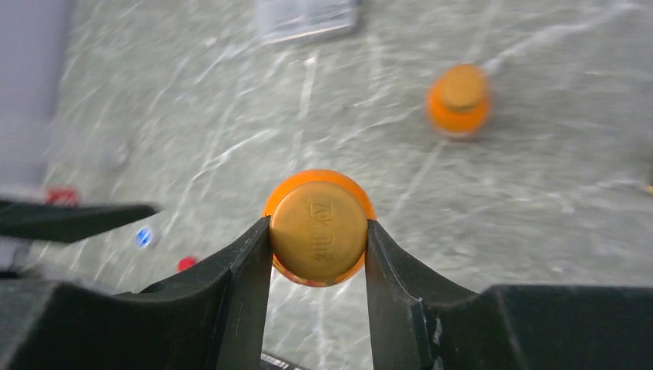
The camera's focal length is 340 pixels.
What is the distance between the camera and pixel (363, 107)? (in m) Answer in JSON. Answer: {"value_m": 0.443}
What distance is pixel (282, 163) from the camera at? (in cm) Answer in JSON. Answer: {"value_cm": 47.6}
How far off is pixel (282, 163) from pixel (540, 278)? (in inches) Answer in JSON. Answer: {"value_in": 13.8}
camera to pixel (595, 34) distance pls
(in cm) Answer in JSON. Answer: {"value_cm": 36.6}
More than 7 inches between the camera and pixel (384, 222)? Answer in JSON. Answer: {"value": true}
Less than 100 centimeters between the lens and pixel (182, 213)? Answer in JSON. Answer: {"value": true}
